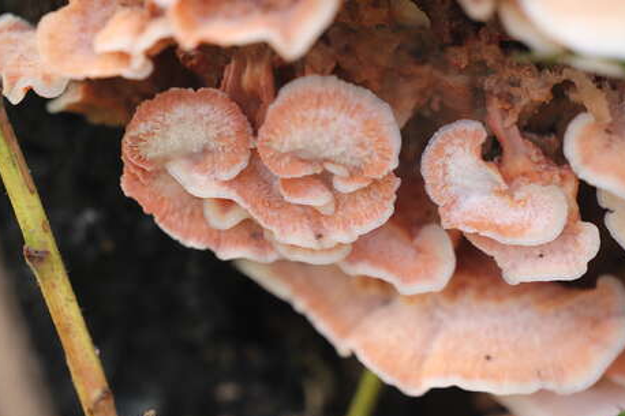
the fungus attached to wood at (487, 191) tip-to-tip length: 2.0 centimeters
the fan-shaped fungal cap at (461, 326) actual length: 5.5 centimeters
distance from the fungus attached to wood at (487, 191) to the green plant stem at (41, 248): 5.8 centimeters
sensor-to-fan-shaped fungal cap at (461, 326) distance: 17.5 centimeters
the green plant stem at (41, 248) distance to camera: 16.2 centimeters
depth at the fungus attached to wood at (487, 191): 15.7 centimeters
